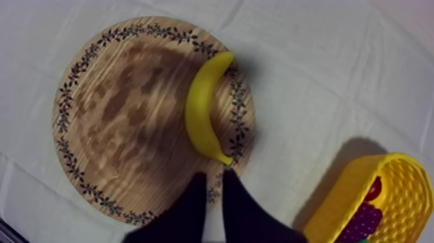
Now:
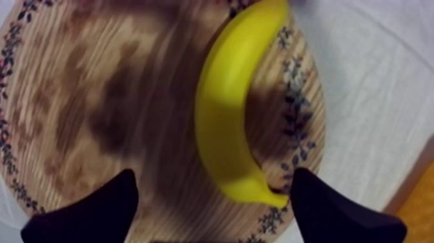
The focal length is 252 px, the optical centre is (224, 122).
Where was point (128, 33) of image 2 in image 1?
[157, 64]
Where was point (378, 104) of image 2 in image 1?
[292, 115]
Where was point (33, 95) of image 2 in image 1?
[95, 86]
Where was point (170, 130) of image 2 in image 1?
[171, 115]
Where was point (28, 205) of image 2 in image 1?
[65, 156]
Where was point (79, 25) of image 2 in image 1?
[133, 55]
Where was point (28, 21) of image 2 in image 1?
[103, 46]
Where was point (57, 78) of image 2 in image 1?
[114, 80]
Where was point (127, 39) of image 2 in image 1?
[157, 67]
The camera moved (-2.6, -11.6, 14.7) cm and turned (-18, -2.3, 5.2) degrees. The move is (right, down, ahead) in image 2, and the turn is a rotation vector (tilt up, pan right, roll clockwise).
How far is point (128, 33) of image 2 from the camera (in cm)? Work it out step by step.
Same point in image 1: (157, 64)
Lens distortion: too large to triangulate
Estimated depth ≈ 15.9 cm
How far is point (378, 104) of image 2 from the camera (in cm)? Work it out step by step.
Same point in image 1: (292, 115)
Lens distortion: too large to triangulate
Estimated depth ≈ 19.0 cm
